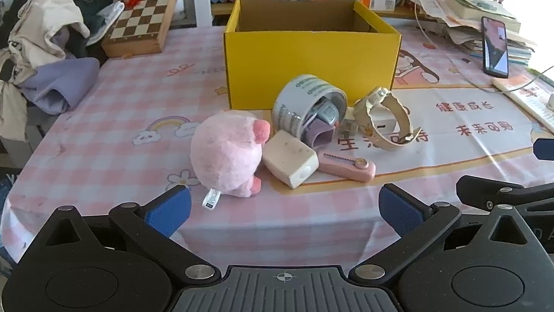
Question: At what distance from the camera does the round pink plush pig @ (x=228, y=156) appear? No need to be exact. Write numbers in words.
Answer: twenty-five centimetres

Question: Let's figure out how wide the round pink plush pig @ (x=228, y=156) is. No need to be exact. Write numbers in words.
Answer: seven centimetres

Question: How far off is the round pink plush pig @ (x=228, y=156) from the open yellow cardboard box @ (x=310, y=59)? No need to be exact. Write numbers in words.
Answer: eighteen centimetres

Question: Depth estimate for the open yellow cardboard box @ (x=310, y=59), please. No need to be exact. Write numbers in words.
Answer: thirty-six centimetres

